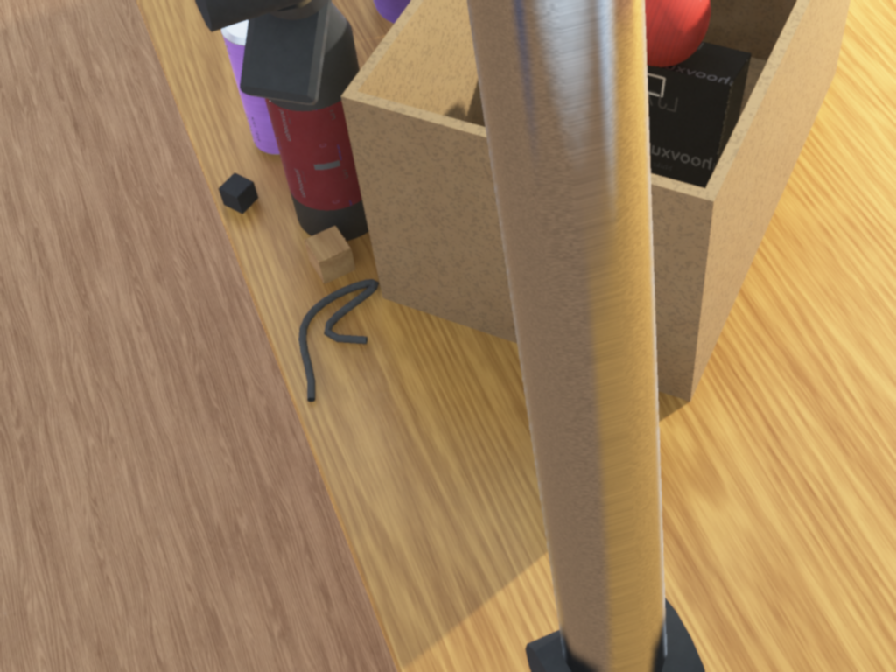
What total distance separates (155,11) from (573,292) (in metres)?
0.98

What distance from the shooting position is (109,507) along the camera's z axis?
1778 millimetres

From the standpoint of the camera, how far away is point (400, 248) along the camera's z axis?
3.172ft

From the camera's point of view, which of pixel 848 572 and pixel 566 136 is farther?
pixel 848 572

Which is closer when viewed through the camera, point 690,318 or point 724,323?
point 690,318

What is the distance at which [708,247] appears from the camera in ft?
2.65

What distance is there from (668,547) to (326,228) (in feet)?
1.28

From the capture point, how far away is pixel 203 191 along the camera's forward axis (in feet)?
6.97

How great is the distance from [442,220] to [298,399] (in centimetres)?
18.5

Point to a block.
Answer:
(238,192)

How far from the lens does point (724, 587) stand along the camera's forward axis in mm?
861

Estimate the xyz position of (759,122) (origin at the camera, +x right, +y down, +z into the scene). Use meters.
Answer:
(0.205, -0.141, 0.840)

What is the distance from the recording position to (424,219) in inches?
36.37

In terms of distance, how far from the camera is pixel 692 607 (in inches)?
33.63

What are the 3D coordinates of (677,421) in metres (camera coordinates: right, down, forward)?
(0.169, 0.063, 0.941)

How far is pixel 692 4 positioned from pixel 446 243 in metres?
0.26

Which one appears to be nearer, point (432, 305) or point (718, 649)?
point (718, 649)

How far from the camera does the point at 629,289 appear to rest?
1.351 ft
